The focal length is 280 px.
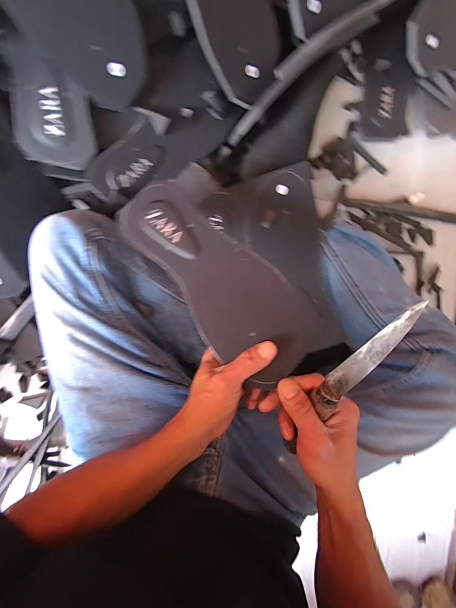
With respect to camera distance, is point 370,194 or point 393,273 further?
point 370,194

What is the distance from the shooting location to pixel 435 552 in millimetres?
587

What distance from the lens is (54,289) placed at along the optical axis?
314 mm

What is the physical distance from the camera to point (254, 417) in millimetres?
376

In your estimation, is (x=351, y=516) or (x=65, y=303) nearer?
(x=351, y=516)

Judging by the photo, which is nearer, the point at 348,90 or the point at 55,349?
the point at 55,349

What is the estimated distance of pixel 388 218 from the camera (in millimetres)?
479

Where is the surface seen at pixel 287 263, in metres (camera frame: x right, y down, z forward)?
(0.082, -0.057, 0.386)

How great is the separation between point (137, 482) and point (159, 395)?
0.339ft

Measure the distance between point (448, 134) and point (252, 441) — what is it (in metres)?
0.596

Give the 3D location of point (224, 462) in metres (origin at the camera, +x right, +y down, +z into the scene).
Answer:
(-0.005, 0.198, 0.347)

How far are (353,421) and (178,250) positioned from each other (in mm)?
241

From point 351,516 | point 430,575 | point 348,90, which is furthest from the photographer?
point 430,575

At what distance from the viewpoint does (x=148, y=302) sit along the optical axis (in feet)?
1.200

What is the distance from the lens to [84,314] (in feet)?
1.062

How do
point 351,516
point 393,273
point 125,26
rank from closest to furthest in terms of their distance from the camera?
point 351,516 → point 125,26 → point 393,273

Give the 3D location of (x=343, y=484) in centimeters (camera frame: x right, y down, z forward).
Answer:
(10.3, 16.1, 24.8)

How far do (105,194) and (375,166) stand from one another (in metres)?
0.430

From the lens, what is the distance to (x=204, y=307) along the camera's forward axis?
29.2 centimetres

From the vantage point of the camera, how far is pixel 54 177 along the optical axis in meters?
0.358

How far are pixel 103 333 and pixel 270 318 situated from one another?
200 millimetres

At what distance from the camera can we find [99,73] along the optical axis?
301mm

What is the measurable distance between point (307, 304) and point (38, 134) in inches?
15.23
